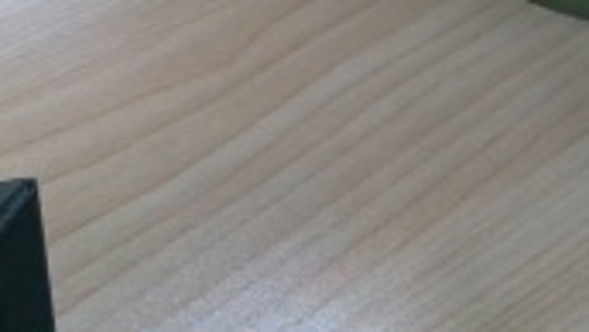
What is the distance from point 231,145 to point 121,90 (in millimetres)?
32

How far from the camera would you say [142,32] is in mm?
195

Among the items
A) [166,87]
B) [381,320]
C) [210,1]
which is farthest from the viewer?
[210,1]

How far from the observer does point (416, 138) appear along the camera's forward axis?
176 millimetres

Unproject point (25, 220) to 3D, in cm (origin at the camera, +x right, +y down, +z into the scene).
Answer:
(-3.5, 0.7, 9.6)

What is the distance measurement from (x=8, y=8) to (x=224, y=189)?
0.083 meters

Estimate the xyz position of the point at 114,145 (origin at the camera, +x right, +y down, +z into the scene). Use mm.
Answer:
(-41, -4, 171)

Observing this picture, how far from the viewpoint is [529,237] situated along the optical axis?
160mm

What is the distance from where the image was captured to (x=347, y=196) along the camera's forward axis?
16.5 centimetres

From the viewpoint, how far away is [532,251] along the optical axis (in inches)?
6.22

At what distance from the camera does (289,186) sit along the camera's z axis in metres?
0.166

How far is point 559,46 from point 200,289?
11.6 cm

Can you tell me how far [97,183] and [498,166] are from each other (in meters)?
0.091

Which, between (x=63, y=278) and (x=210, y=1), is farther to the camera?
(x=210, y=1)

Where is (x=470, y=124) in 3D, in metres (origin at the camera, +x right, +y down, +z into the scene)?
(0.042, -0.009, 0.180)

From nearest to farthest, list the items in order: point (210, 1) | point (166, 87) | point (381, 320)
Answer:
point (381, 320)
point (166, 87)
point (210, 1)

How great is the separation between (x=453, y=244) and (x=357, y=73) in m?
0.054

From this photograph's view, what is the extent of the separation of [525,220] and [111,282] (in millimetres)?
90

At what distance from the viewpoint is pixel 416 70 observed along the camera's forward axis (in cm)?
19.1

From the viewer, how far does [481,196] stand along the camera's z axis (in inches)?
6.56

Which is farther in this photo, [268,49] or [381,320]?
[268,49]

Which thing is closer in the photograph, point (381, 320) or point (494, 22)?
point (381, 320)

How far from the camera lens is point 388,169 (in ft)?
0.558
